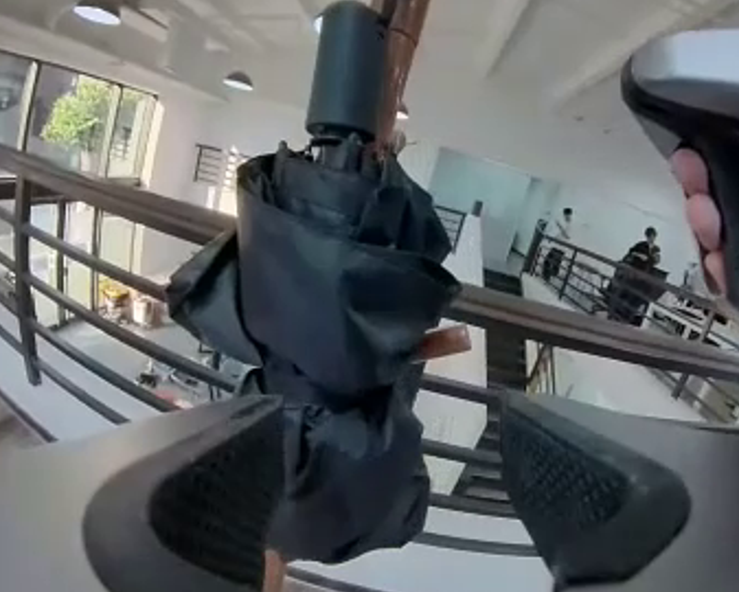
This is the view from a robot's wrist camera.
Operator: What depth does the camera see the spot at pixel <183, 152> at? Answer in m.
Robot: 5.4 meters
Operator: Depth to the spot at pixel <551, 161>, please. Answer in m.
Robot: 4.9 meters
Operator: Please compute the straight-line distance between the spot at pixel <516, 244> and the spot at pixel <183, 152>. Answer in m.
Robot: 6.5 meters
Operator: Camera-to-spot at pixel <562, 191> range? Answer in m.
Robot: 5.2 meters
